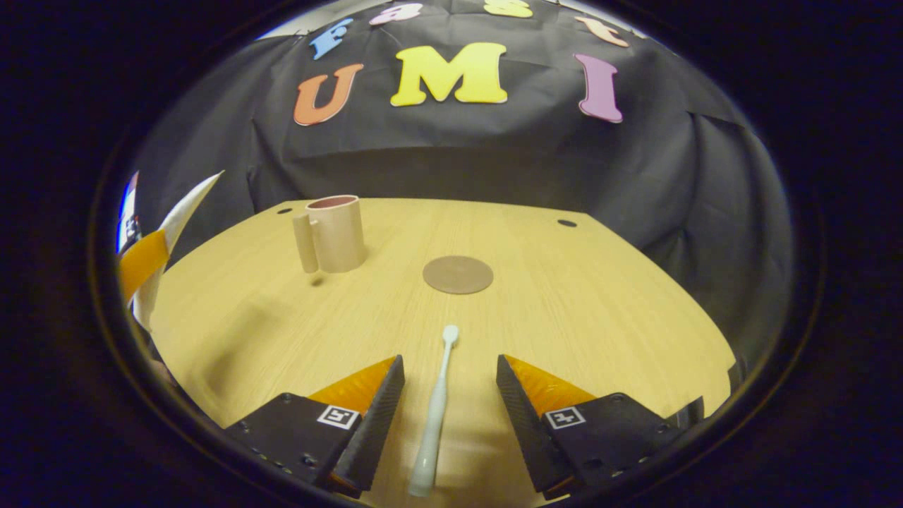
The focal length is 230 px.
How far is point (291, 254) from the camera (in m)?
0.316
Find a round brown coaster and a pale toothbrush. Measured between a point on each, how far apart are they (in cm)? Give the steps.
Round brown coaster: pixel (458, 274), depth ≈ 29.8 cm
Pale toothbrush: pixel (437, 401), depth ≈ 13.0 cm
Gap across the image ≈ 9.3 cm
Depth gap = 29.8 − 13.0 = 16.8 cm
Straight-line distance = √(gap across the image² + depth gap²) = √(9.3² + 16.8²) = 19.2 cm
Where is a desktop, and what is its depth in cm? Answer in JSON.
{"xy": [564, 317], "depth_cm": 22.6}
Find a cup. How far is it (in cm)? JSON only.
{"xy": [335, 233], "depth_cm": 25.0}
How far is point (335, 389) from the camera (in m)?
0.090
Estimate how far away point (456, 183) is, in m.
0.651
